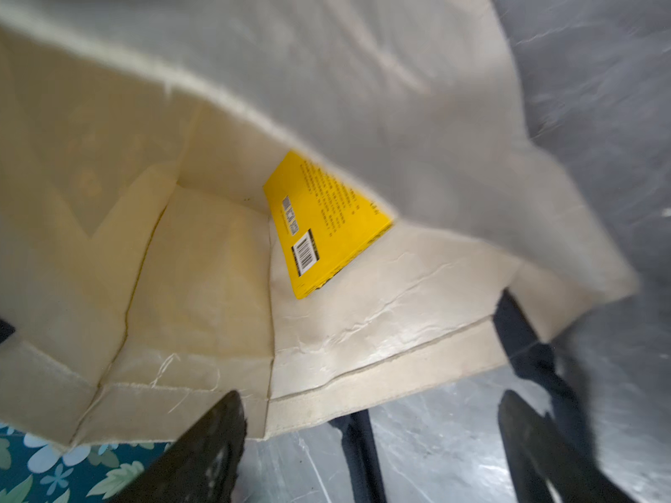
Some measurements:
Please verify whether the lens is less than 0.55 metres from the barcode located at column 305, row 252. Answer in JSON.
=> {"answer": true}
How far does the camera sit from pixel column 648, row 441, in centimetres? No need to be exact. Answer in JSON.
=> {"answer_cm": 11}
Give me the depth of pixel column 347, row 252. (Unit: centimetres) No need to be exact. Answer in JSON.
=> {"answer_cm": 24}
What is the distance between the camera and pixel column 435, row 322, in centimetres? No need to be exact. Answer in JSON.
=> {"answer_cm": 19}
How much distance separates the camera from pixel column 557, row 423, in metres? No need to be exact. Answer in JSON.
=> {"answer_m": 0.14}
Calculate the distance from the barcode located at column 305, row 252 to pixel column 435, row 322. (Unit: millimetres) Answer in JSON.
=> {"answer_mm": 135}
